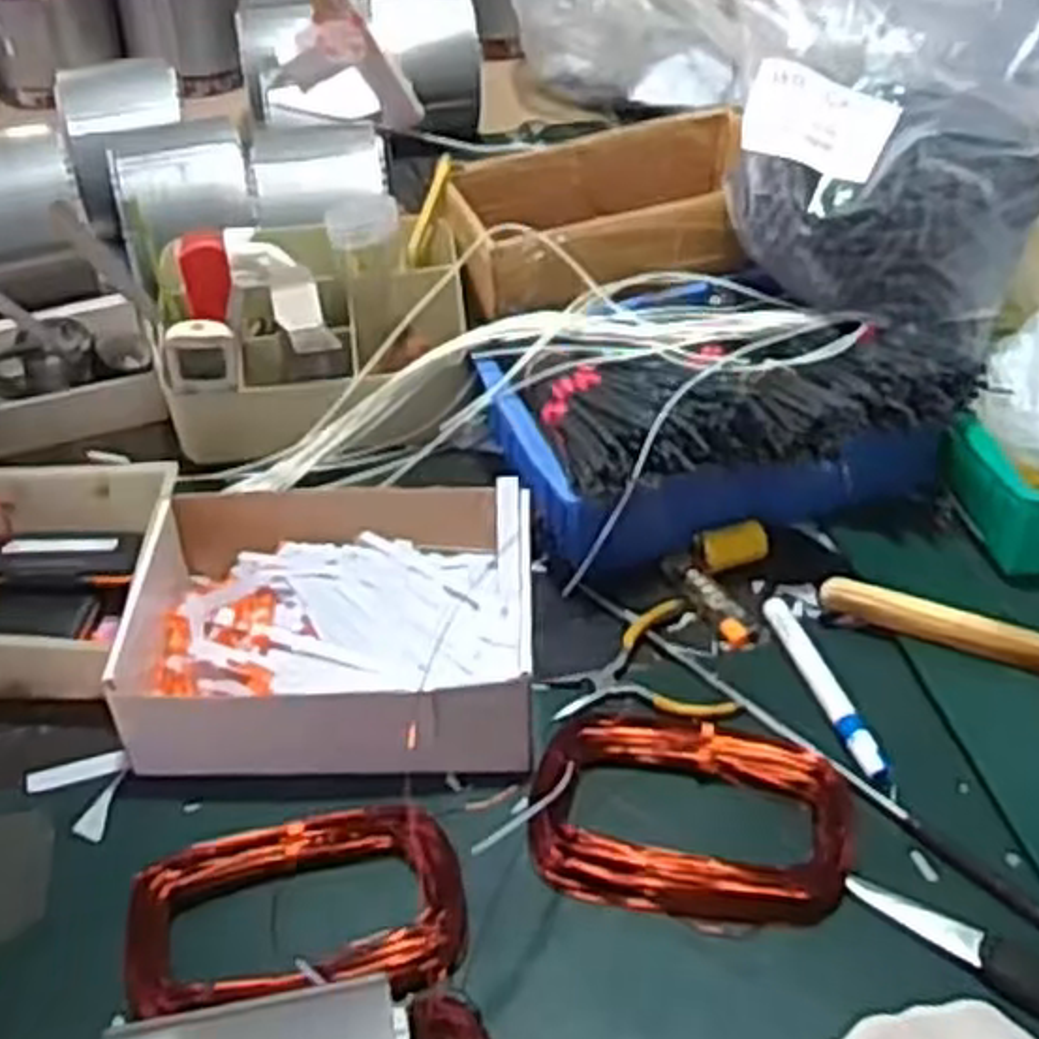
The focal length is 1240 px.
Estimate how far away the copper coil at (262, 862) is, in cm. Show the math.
Edges: (125, 928), (465, 895)
True size ≈ 18.0 cm
Size in pixels = √((465 - 125)² + (928 - 895)²) = 342 px
Depth = focal length × true size / size in pixels = 1240 × 18.0 / 342 = 65.3 cm
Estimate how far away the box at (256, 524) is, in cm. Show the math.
Edges: (109, 648), (533, 648)
True size ≈ 26.8 cm
Size in pixels = 533 - 109 = 424 px
Depth = focal length × true size / size in pixels = 1240 × 26.8 / 424 = 78.4 cm
